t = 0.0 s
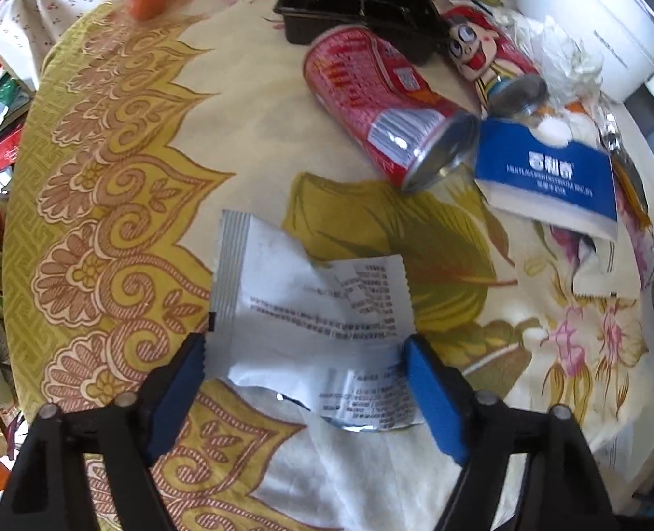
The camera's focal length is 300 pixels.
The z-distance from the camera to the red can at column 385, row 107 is 0.11 m.
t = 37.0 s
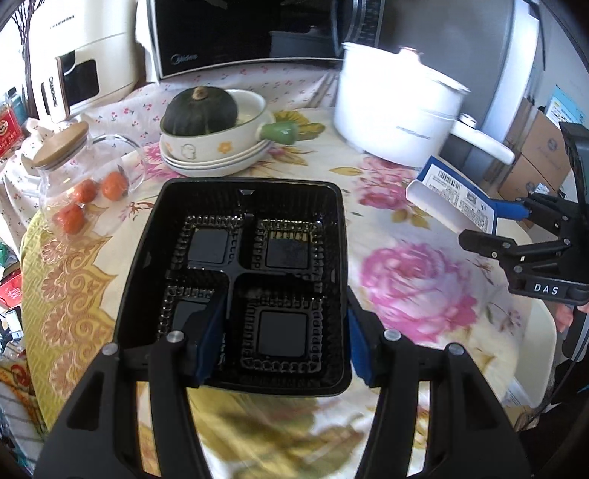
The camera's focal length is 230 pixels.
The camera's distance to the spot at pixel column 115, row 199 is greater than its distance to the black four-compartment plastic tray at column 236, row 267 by 0.13 m.
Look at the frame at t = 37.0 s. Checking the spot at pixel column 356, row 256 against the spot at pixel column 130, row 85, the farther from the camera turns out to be the spot at pixel column 130, row 85.
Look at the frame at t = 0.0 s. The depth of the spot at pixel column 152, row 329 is 0.11 m.
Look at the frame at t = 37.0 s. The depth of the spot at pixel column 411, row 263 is 0.24 m.
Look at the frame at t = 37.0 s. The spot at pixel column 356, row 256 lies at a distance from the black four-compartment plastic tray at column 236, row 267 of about 0.15 m.
